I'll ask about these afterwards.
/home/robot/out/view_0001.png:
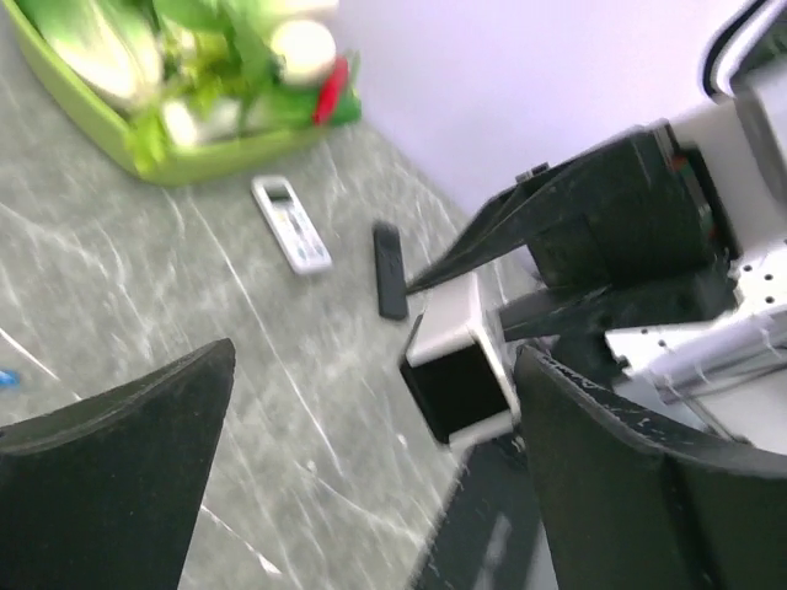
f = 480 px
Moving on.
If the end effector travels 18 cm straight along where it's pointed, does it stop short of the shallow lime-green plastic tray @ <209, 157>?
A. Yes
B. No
A
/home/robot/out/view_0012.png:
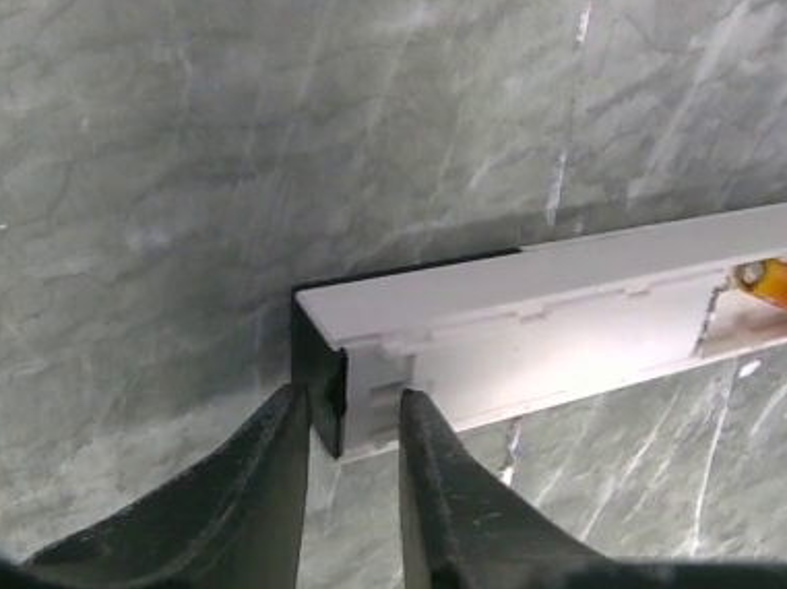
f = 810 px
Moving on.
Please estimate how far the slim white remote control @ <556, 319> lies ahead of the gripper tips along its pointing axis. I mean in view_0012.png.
1.8 cm
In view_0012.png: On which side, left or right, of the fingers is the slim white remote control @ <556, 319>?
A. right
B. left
A
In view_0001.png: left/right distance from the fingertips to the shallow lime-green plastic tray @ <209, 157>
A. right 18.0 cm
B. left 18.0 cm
B
